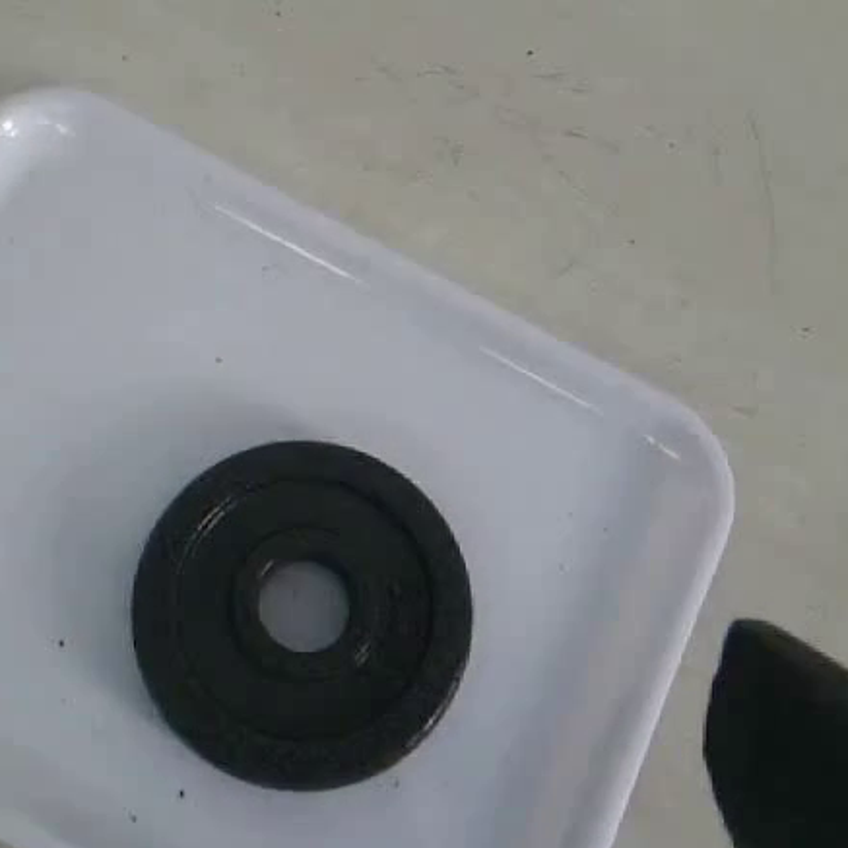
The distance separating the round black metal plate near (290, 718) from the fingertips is one hundred thirty-nine millimetres.
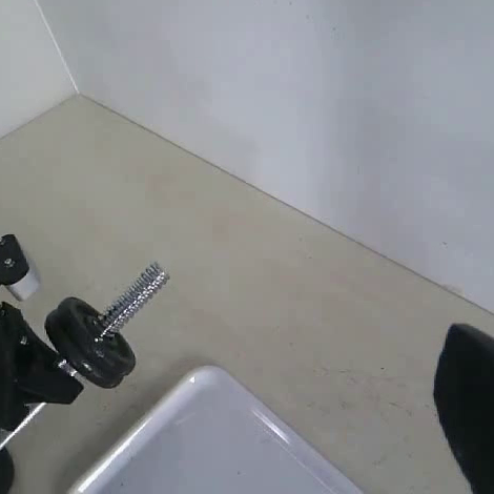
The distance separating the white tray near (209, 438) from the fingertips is four hundred twelve millimetres.
